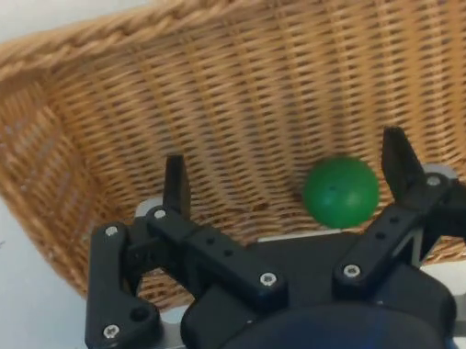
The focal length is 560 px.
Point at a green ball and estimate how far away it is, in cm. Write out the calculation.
Position in the image: (340, 192)
Edge pixels: (303, 192), (378, 192)
Span in the image = 378 - 303 = 75 px
Real span ≈ 4.3 cm
Depth = focal length × real span / span in the image = 560 × 4.3 / 75 = 32.1 cm
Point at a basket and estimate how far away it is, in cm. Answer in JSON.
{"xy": [69, 115], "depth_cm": 32.4}
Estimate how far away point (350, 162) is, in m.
0.329
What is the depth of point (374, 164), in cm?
34.2
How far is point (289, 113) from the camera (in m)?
0.323
